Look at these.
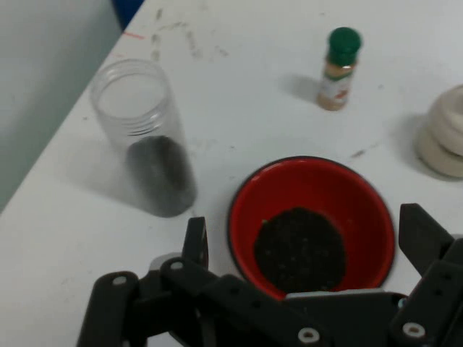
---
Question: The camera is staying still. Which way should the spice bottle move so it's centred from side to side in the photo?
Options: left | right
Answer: left

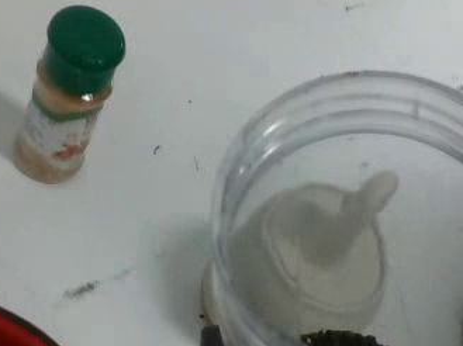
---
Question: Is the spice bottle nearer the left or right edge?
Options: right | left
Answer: left

